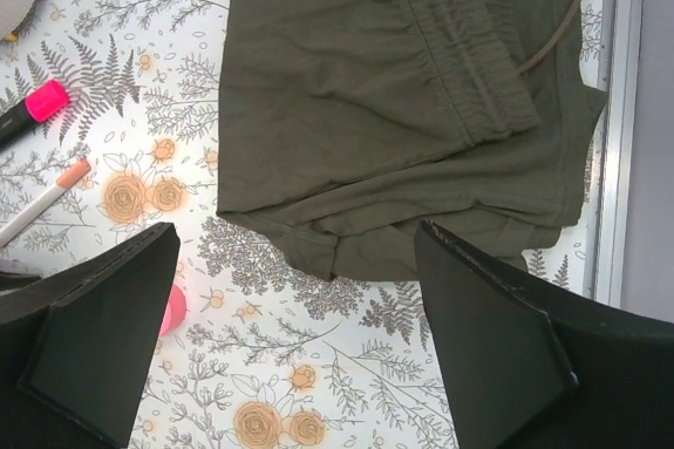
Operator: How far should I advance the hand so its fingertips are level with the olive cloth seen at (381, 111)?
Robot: 0.167 meters
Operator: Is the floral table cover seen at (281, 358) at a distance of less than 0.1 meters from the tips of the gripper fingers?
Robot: no
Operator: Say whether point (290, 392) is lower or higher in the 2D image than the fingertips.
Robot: lower
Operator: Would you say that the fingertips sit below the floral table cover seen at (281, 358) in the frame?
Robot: no
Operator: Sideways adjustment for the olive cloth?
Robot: 0.060 meters to the right
